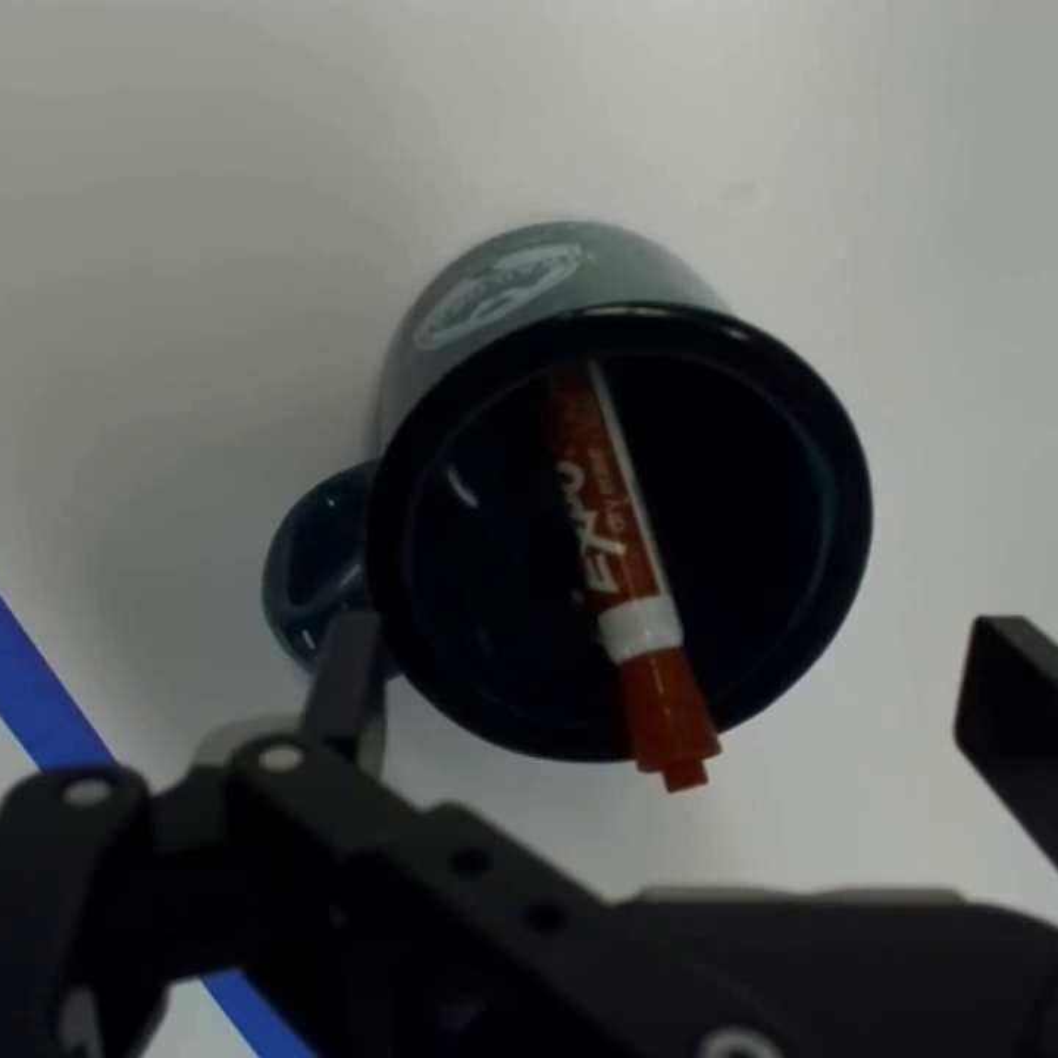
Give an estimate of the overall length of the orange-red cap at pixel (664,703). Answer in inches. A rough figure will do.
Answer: 1
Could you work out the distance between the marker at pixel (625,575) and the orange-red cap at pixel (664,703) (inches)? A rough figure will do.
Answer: 1
